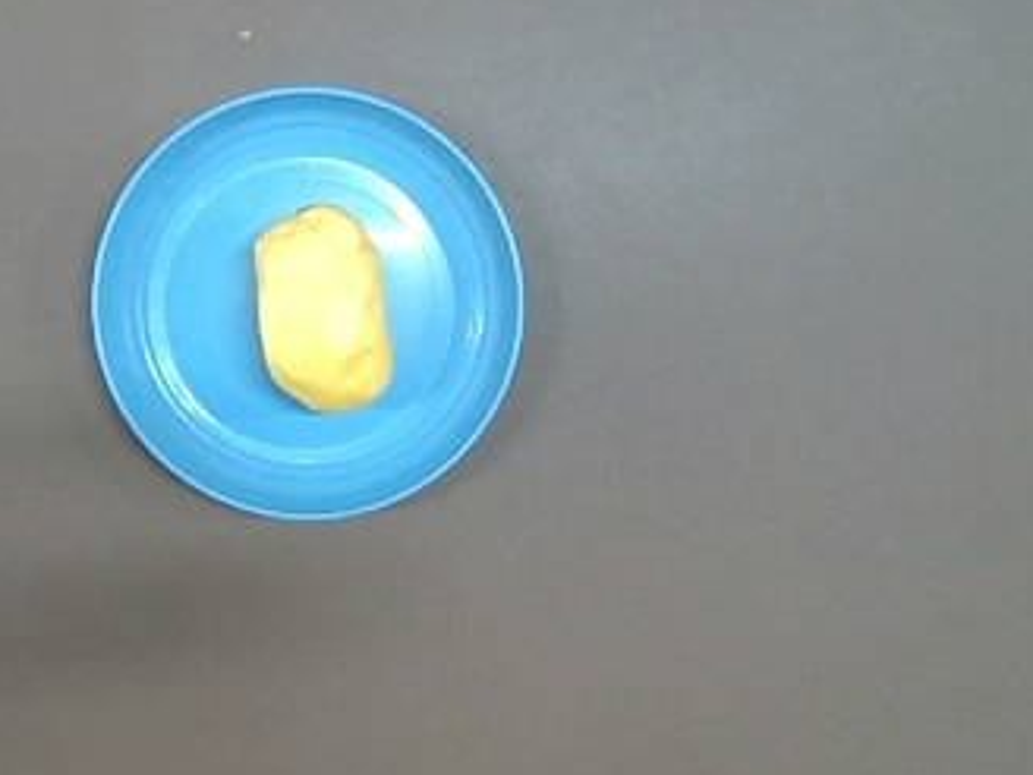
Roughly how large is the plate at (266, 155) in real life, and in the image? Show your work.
True span: about 19.6 cm
Edge pixels: (156, 456), (459, 153)
Span in pixels = sqrt((459 - 156)^2 + (456 - 153)^2) = 429 px
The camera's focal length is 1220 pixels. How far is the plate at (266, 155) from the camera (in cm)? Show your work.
Distance from the camera = focal length * true span / span in pixels = 1220 * 19.6 / 429 = 55.7 cm
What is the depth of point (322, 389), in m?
0.533
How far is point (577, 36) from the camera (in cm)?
56.5
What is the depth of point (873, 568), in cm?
59.0
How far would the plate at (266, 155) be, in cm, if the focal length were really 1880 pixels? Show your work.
Distance from the camera = focal length * true span / span in pixels = 1880 * 19.6 / 429 = 85.9 cm
